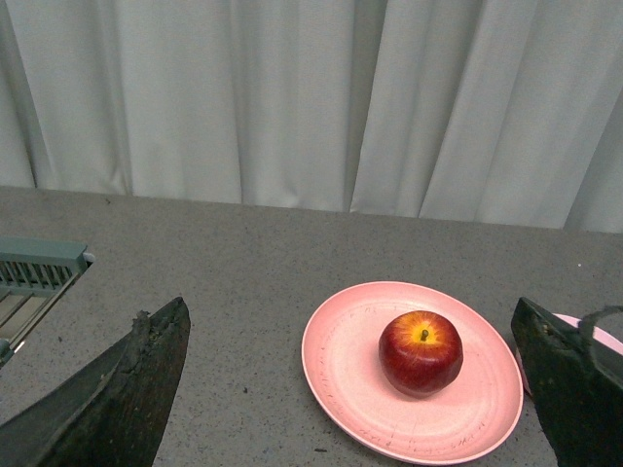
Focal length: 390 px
Let me know the depth of the spot at pixel [111, 353]. The depth is 0.076 m.
What's the 3D distance the spot at pixel [449, 370] to the spot at pixel [475, 48]? Looks like 0.444 m.
Please report the distance between the lens and the spot at pixel [97, 413]. Roughly 0.063 m.
How much further from the camera does the spot at pixel [173, 296] appear to be than the spot at pixel [449, 370]? Looks like 0.155 m.
